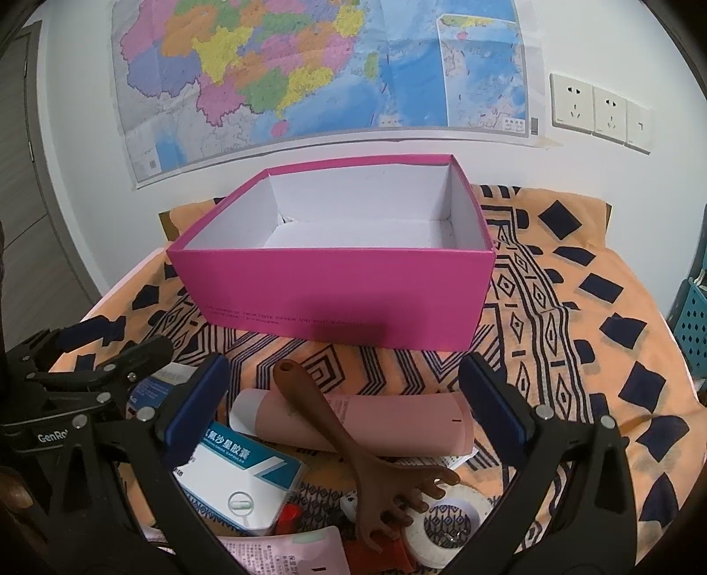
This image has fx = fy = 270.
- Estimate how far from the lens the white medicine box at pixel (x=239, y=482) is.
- 13.1 cm
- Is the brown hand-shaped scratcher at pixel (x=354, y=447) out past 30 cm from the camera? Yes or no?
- no
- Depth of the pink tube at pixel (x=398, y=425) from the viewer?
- 15.3 cm
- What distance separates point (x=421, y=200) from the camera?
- 37.7 cm
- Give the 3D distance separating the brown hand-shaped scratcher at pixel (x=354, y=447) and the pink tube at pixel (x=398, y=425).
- 3.5 cm
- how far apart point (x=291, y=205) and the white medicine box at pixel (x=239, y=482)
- 39.7 cm
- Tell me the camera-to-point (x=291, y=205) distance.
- 43.5 cm
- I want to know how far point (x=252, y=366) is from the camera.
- 23.8 cm
